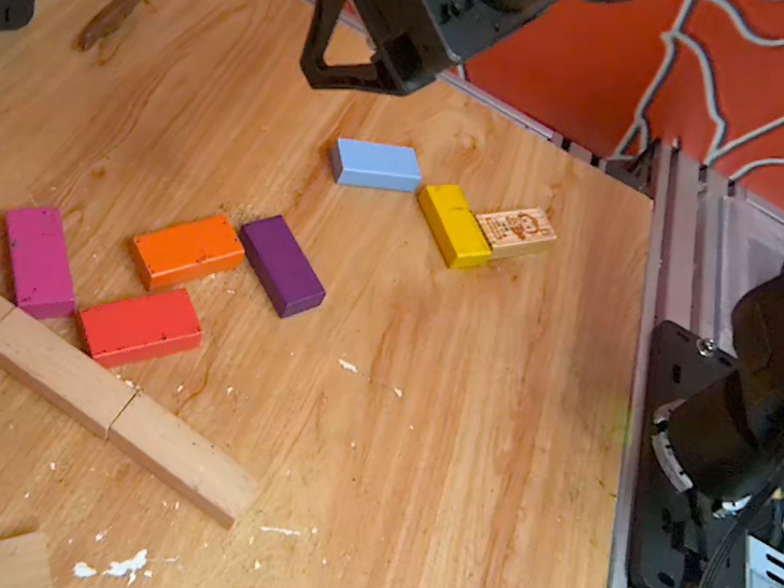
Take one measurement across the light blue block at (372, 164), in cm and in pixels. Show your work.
Real span ≈ 6.6 cm
Edge pixels: (331, 159), (419, 171)
Span in pixels = √((419 − 331)² + (171 − 159)²) = 89 px
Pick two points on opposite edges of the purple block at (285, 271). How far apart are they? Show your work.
Real span ≈ 6.3 cm
Edge pixels: (258, 222), (306, 310)
Span in pixels = √((306 − 258)² + (310 − 222)²) = 100 px
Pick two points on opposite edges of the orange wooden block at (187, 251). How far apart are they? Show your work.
Real span ≈ 6.0 cm
Edge pixels: (141, 265), (237, 238)
Span in pixels = √((237 − 141)² + (265 − 238)²) = 100 px
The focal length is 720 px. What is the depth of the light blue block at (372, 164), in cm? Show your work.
Distance = focal length × real span ÷ span in pixels = 720 × 6.6 ÷ 89 = 53.4 cm
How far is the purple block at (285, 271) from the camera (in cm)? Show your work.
Distance = focal length × real span ÷ span in pixels = 720 × 6.3 ÷ 100 = 45.4 cm
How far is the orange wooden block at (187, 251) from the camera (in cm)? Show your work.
Distance = focal length × real span ÷ span in pixels = 720 × 6.0 ÷ 100 = 43.2 cm
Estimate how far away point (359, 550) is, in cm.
37.5
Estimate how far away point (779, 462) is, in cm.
39.5
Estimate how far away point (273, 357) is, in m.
0.421
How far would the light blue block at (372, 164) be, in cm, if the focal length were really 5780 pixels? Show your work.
Distance = focal length × real span ÷ span in pixels = 5780 × 6.6 ÷ 89 = 428.6 cm
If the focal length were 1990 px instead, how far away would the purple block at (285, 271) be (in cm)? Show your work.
Distance = focal length × real span ÷ span in pixels = 1990 × 6.3 ÷ 100 = 125.4 cm
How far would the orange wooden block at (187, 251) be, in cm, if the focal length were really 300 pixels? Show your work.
Distance = focal length × real span ÷ span in pixels = 300 × 6.0 ÷ 100 = 18.0 cm
